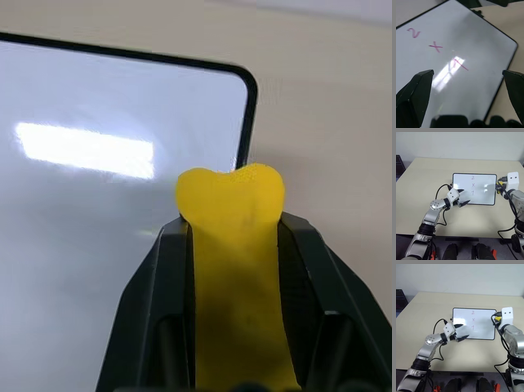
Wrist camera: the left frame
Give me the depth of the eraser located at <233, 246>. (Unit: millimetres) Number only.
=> 93
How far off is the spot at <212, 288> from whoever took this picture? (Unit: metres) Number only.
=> 0.092
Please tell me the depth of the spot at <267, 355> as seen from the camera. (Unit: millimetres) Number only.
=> 88
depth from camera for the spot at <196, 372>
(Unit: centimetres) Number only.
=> 8.7
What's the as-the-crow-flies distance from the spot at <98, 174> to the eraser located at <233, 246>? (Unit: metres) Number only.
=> 0.077
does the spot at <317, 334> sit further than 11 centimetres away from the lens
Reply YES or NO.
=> NO.
